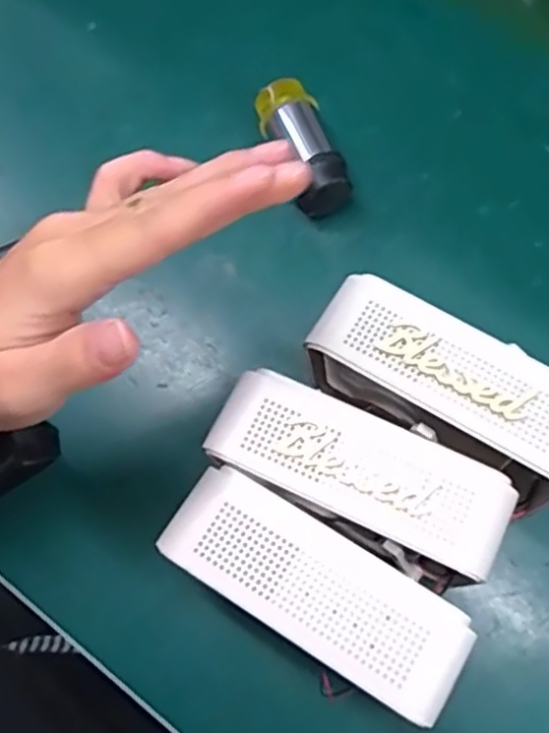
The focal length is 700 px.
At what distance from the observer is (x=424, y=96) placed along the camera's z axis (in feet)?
1.450

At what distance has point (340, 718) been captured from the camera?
345mm

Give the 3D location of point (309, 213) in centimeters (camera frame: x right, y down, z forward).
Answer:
(2.1, -8.8, 40.6)

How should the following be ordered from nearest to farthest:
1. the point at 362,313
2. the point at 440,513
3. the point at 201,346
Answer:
the point at 440,513
the point at 362,313
the point at 201,346

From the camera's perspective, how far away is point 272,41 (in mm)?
472

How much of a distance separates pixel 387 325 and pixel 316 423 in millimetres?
51

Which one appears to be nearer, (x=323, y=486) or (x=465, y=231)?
(x=323, y=486)

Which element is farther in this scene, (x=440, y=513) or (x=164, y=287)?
(x=164, y=287)

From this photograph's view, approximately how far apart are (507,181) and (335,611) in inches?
10.97

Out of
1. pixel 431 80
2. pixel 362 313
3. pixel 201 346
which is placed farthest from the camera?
pixel 431 80

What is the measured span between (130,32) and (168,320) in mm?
222

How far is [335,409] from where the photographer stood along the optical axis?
11.27 inches

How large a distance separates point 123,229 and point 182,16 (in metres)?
0.332

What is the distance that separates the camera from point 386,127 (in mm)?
440

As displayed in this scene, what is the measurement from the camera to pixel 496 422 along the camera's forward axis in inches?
10.73

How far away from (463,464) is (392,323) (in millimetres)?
65

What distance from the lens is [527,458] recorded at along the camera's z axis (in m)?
0.268

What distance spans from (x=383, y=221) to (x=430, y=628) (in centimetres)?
24.6

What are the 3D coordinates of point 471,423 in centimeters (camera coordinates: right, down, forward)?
(7.9, 2.3, 27.5)

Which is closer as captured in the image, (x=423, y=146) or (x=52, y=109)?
(x=423, y=146)

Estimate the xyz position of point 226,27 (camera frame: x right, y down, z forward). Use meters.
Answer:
(-0.031, -0.230, 0.482)

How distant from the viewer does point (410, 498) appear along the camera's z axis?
26.7 centimetres

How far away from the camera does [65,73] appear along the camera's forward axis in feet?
1.583
